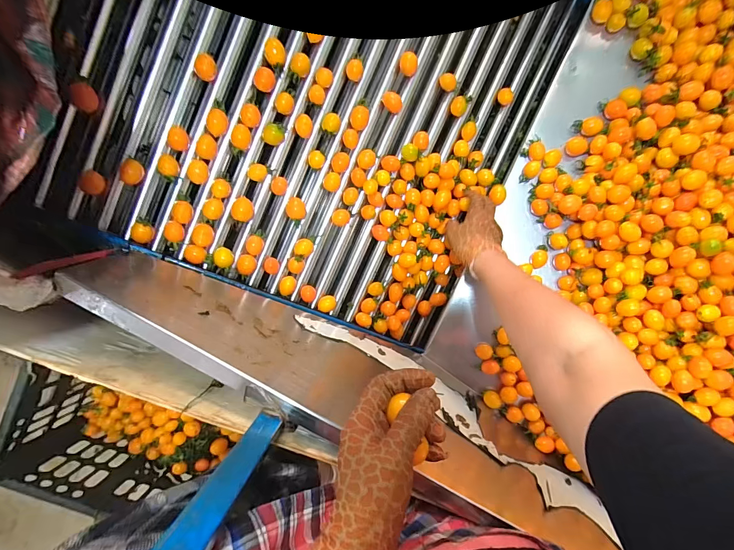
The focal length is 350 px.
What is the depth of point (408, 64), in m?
0.490
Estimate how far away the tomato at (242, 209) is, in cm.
48.1
